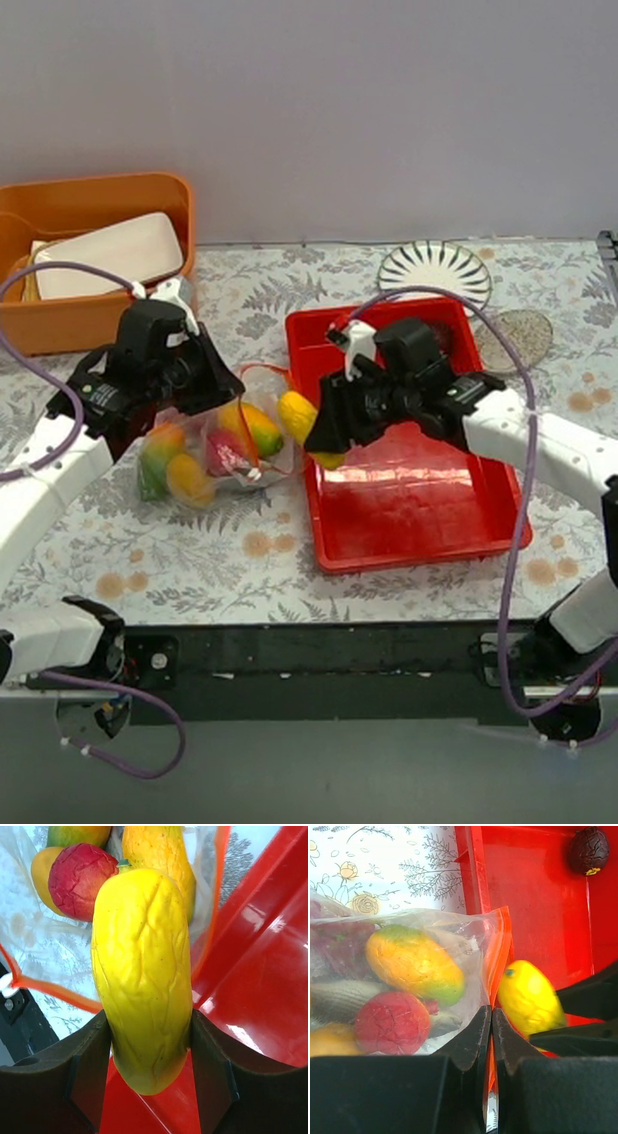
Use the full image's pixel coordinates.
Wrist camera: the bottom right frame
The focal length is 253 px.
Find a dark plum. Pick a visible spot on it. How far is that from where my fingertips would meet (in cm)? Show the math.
Where the fingertips would meet: pixel (491, 1012), depth: about 14.9 cm
Dark plum: pixel (589, 848), depth: about 39.0 cm
Forward = object depth - fingertip depth = 39.0 - 14.9 = 24.1 cm
Right of the fingertips: about 15.1 cm
Down from the fingertips: about -22.7 cm
Distance = sqrt(forward^2 + right^2 + down^2) = sqrt(24.1^2 + 15.1^2 + (-22.7)^2) = 36.4 cm
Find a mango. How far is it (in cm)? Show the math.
Position in the image: (412, 964)
Opposite edges: (405, 991), (429, 936)
Size in the image = sqrt((429 - 405)^2 + (991 - 936)^2) = 60 px
True size: about 5.9 cm
Depth = focal length * true size / size in the image = 253 * 5.9 / 60 = 24.9 cm
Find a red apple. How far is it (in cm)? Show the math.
Position in the image: (393, 1022)
Opposite edges: (354, 1022), (430, 1022)
Size in the image = 430 - 354 = 76 px
True size: about 6.8 cm
Depth = focal length * true size / size in the image = 253 * 6.8 / 76 = 22.6 cm
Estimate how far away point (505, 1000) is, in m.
0.223
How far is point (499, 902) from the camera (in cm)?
37.2
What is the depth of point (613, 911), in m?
0.438
